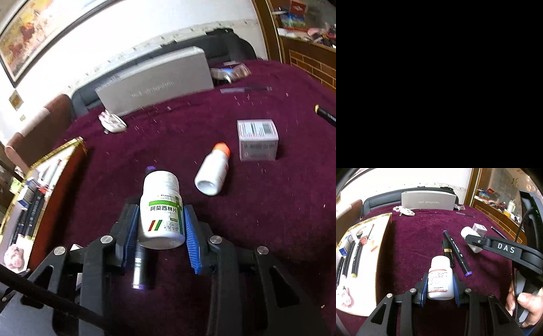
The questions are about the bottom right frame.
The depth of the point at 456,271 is 0.156 metres.
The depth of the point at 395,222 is 0.252 metres.
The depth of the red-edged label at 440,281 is 0.091 metres.
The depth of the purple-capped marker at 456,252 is 0.172 metres.
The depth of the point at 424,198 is 0.311 metres.
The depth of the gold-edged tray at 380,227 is 0.200 metres.
